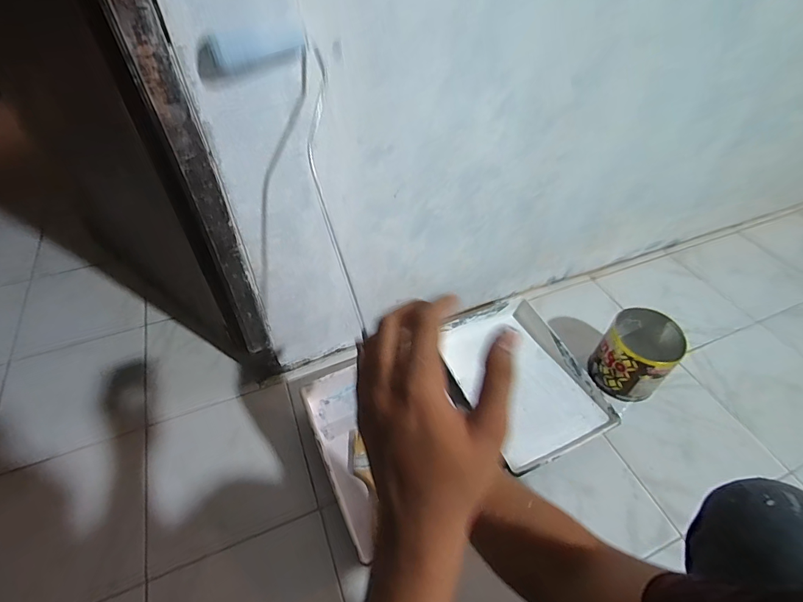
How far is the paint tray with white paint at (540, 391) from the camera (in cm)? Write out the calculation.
Opposite edges: (464, 313), (571, 449)
Actual size ~ 39.5 cm
Size in pixels = sqrt((571 - 464)**2 + (449 - 313)**2) = 173 px
Focal length ~ 410 px
Depth = focal length * actual size / size in pixels = 410 * 39.5 / 173 = 93.6 cm
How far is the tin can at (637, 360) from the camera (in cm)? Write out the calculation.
Opposite edges: (666, 315), (608, 395)
Actual size ~ 22.6 cm
Size in pixels = sqrt((666 - 608)**2 + (395 - 315)**2) = 99 px
Depth = focal length * actual size / size in pixels = 410 * 22.6 / 99 = 93.6 cm
